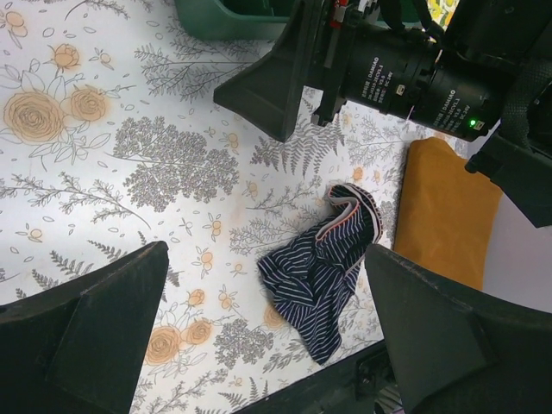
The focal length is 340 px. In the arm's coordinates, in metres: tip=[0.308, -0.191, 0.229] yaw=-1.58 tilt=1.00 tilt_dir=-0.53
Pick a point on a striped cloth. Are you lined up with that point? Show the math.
Striped cloth: at (309, 275)
Where the gripper would land if it went straight down: (130, 218)
Offset right in the picture ≈ 0.205 m
Offset up in the picture ≈ -0.080 m
Picture right, in the arm's axes = (cos(yaw), sin(yaw)) = (cos(-1.58), sin(-1.58)) = (-0.009, -1.000)
Picture up, in the arm's axes = (-sin(yaw), cos(yaw)) = (1.000, -0.009)
Move = offset right * picture right + offset up * picture up = 0.205 * (-0.009, -1.000) + (-0.080) * (1.000, -0.009) = (-0.082, -0.204) m
New position = tip + move = (0.308, -0.191) + (-0.082, -0.204) = (0.226, -0.395) m
Distance to move = sqrt((-0.082)^2 + (-0.204)^2) = 0.220 m
Lined up (within 0.02 m)? 0.220 >= 0.02, so no
